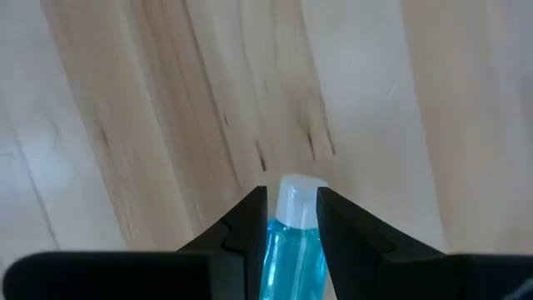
tip-to-small blue tube at pixel <293, 242> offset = Right 0.1 inches; down 1.4 inches; forward 0.7 inches
